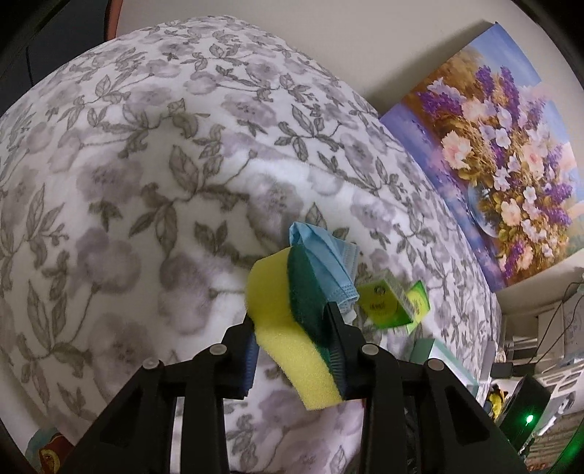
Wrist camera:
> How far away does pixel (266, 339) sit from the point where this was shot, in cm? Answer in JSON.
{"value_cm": 9.3}
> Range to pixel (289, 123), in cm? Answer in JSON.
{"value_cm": 26.1}
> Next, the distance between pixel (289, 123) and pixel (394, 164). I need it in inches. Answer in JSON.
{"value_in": 8.1}
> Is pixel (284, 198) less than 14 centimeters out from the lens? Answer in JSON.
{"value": false}
